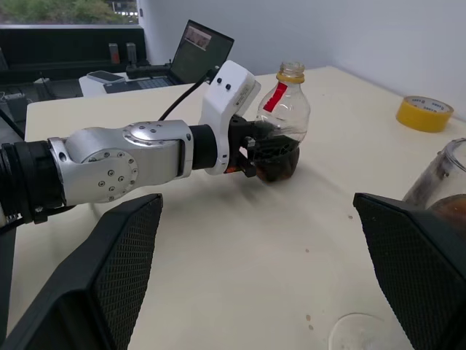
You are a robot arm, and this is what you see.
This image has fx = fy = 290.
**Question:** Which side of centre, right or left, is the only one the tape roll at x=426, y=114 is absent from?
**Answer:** Left.

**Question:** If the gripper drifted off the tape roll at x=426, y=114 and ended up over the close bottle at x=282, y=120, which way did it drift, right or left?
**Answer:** Left.

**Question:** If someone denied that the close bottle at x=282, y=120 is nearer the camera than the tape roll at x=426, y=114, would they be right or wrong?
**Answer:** Wrong.

